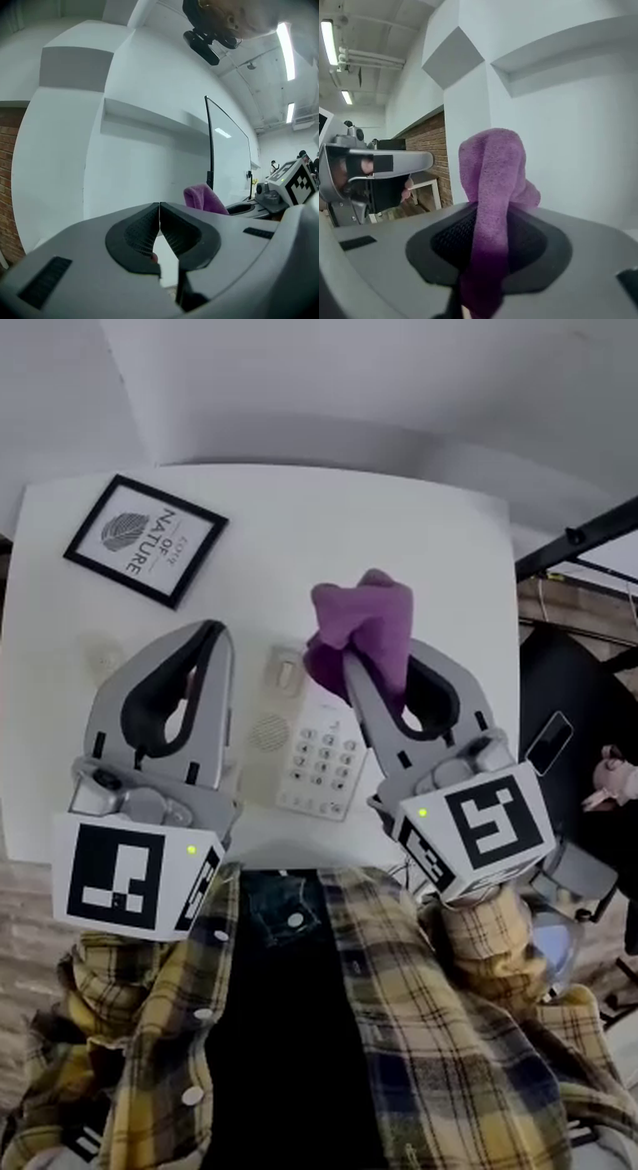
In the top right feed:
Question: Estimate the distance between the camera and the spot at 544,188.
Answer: 56.4 centimetres

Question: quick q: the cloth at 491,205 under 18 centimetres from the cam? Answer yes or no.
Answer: Yes

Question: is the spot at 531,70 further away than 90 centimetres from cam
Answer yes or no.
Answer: No

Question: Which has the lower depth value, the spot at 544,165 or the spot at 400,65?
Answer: The spot at 544,165

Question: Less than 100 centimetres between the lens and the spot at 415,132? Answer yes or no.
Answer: No

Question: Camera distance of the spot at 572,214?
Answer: 47.7 centimetres

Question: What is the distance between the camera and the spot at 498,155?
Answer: 10.0 centimetres

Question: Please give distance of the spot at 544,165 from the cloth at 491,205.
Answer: 54.8 centimetres

